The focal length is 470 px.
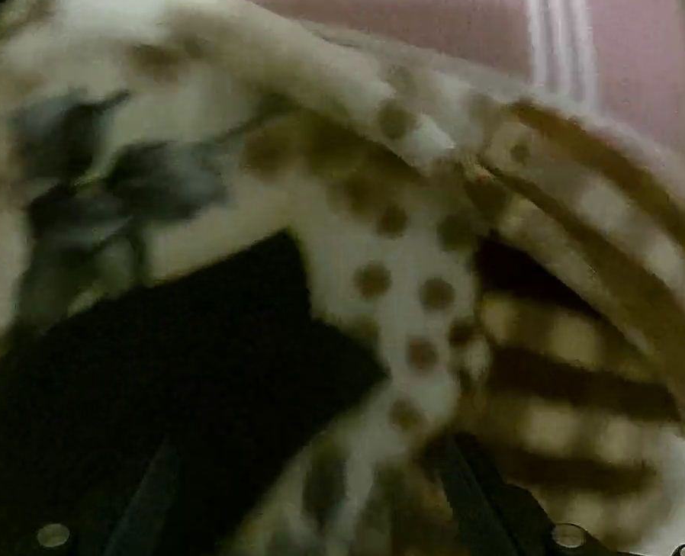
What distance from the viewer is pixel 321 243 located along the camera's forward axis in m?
0.123

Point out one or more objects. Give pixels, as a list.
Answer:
- black sleeve (130, 380)

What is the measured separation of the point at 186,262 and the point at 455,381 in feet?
0.257

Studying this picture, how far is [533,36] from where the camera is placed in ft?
0.418

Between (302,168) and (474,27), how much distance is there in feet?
0.238

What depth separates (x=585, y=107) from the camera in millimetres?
125

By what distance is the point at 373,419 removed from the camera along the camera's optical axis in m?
0.121

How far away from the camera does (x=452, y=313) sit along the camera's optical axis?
0.120 meters

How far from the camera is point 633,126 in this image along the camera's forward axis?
12.3 centimetres

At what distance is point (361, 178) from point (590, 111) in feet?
0.252

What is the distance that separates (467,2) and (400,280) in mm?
93

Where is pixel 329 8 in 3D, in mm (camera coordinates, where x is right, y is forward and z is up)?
(-2, 134, 86)

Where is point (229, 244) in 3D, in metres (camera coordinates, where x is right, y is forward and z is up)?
(-0.030, 0.124, 0.009)

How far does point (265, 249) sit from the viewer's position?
0.407 ft

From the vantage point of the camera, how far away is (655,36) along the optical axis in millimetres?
124
